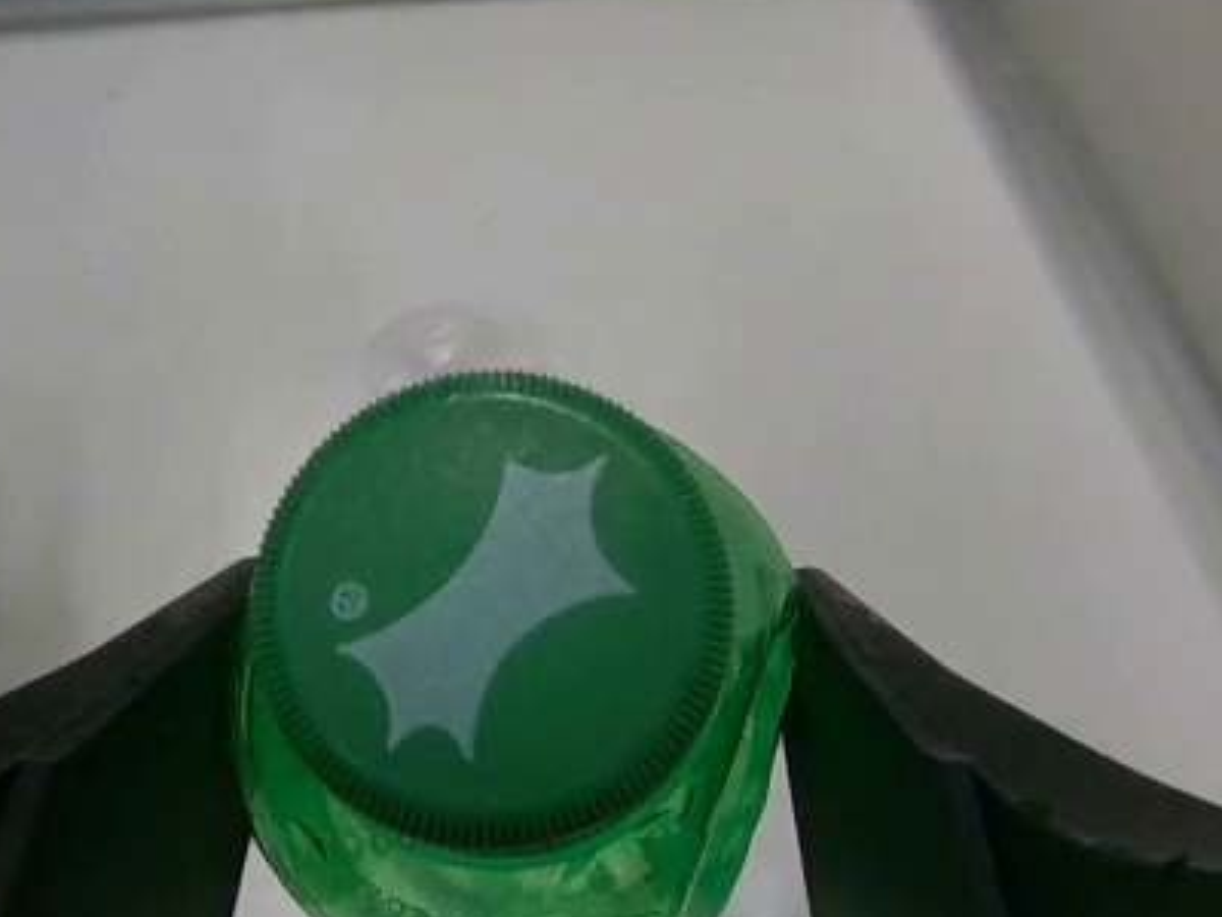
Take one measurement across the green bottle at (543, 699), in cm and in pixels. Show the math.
Real span ≈ 5.5 cm
Edge pixels: (248, 637), (771, 747)
Apparent span = √((771 − 248)² + (747 − 637)²) = 534 px
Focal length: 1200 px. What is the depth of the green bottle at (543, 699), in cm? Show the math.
Distance = focal length × real span / apparent span = 1200 × 5.5 / 534 = 12.4 cm
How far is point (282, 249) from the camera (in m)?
0.567
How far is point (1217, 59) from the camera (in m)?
0.562
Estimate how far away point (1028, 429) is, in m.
0.560
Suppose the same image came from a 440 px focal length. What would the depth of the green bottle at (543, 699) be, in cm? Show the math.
Distance = focal length × real span / apparent span = 440 × 5.5 / 534 = 4.5 cm
